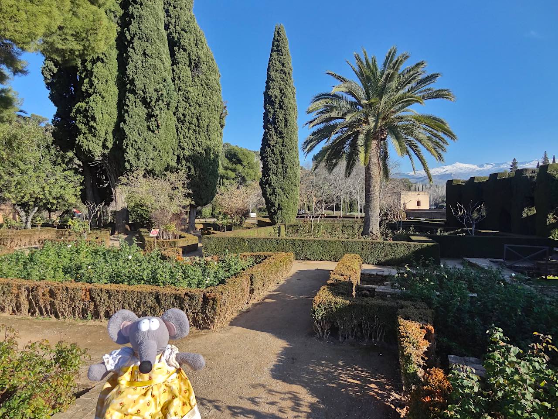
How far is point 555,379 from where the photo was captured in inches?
78.9

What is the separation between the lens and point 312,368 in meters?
4.02

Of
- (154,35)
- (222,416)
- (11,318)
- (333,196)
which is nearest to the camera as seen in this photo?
(222,416)

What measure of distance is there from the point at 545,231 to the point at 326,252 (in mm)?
9149

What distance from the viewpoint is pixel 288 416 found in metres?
3.04

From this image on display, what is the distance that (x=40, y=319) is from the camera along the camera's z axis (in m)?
5.81

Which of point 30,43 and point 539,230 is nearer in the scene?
point 30,43

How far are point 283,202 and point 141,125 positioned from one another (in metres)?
9.83

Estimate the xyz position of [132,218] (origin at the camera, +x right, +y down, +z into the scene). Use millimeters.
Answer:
(-10252, 625, 21703)

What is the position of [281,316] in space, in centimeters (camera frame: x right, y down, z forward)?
(6, 209, 608)

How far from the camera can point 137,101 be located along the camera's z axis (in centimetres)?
1858

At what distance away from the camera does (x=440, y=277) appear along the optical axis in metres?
5.81

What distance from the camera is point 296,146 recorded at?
66.8 ft

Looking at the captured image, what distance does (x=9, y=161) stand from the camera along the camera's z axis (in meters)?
17.2

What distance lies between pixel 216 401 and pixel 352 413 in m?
1.40

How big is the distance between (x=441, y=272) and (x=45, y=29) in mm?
13232

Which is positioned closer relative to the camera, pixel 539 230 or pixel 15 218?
pixel 539 230

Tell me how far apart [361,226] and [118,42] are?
743 inches

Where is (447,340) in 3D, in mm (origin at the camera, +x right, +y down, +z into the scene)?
(2242, 1743, 4133)

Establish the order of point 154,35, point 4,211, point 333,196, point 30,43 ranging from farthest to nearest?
point 333,196 > point 4,211 > point 154,35 > point 30,43

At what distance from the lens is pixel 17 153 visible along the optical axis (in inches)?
679

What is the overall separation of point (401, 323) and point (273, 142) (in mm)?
16801

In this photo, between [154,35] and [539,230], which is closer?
[539,230]
